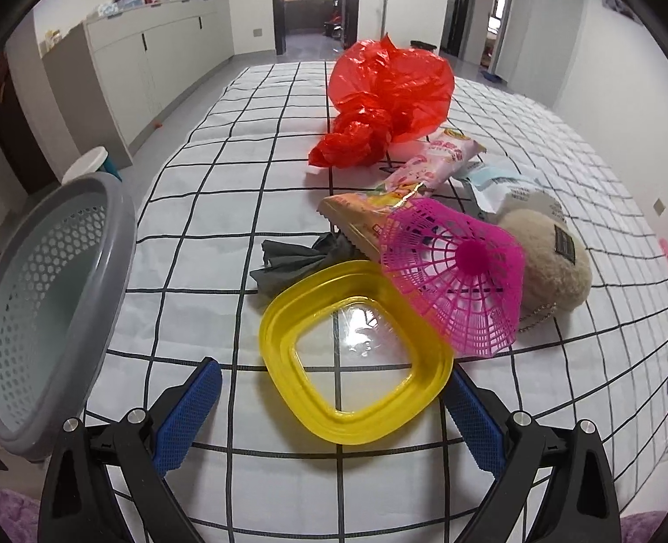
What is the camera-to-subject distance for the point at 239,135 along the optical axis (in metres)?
0.220

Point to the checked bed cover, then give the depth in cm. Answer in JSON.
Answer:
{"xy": [197, 271], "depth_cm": 13.8}

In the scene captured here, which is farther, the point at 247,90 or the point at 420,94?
the point at 247,90

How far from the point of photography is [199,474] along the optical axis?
0.082 metres

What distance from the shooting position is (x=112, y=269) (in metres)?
0.120

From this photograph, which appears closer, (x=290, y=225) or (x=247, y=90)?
(x=290, y=225)

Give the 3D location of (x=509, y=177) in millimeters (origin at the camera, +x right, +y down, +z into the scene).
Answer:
(116, -64, 143)

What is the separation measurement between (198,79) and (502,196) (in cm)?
231.9

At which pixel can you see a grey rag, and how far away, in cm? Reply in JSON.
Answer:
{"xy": [295, 263], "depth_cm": 12.9}

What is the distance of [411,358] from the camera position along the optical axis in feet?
0.385

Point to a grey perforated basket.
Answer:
(52, 307)

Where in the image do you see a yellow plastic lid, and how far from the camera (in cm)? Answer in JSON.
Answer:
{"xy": [352, 355], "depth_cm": 11.7}

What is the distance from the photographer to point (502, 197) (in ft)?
0.437

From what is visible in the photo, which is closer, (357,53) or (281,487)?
(281,487)

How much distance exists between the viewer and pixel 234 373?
11.0 centimetres

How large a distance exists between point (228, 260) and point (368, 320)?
0.083m

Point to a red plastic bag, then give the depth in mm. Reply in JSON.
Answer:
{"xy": [386, 100], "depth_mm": 166}

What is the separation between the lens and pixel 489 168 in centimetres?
15.3

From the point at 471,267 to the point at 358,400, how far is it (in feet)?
0.296

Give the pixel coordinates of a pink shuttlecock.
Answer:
[457, 276]

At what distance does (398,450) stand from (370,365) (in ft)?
0.135

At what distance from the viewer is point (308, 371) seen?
0.113m

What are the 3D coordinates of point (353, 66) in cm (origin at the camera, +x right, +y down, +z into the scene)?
(1.7, -16.7, 17.3)
